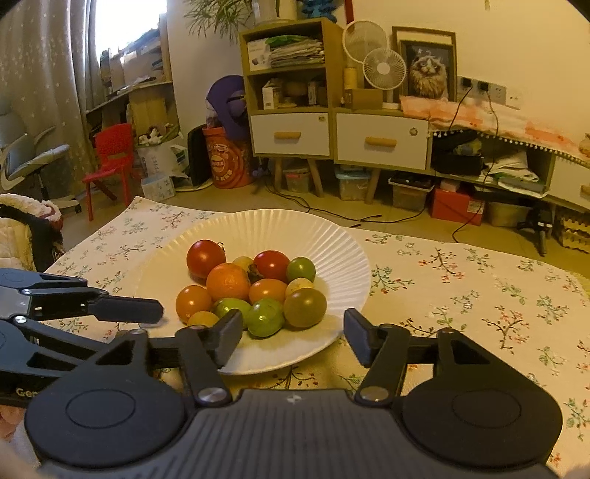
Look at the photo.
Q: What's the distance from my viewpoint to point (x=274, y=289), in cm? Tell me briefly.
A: From the lens, point (x=274, y=289) is about 22.2 cm away.
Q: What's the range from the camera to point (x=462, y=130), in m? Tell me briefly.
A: The camera sees point (x=462, y=130) at a depth of 0.765 m.
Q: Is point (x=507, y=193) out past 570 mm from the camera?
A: Yes.
